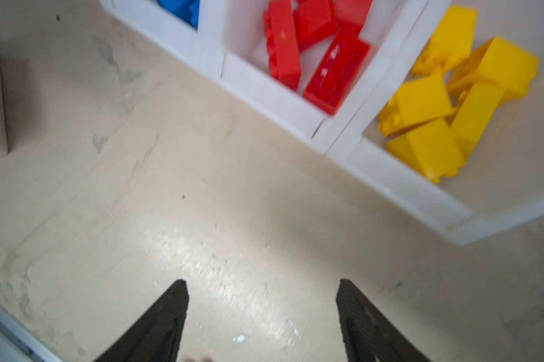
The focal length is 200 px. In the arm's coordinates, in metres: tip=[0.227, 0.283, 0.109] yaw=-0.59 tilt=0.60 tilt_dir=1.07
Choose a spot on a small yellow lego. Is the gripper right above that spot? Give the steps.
Small yellow lego: at (420, 103)
Spot straight below the gripper: (267, 250)
Gap right in the image ≈ 0.122 m
Gap up in the image ≈ 0.112 m
Image right, in the arm's axes = (cos(yaw), sin(yaw)) = (cos(-0.59), sin(-0.59)) = (0.831, -0.556)
Image up, in the arm's axes = (-sin(yaw), cos(yaw)) = (0.556, 0.831)
Move = gap right * image right + gap up * image up = 0.122 * (0.831, -0.556) + 0.112 * (0.556, 0.831) = (0.164, 0.025) m
Target = tip + move = (0.227, 0.283) + (0.164, 0.025) = (0.391, 0.308) m
Distance to move = sqrt(0.164^2 + 0.025^2) = 0.166 m
Lined up (within 0.02 m)? 0.166 >= 0.02, so no
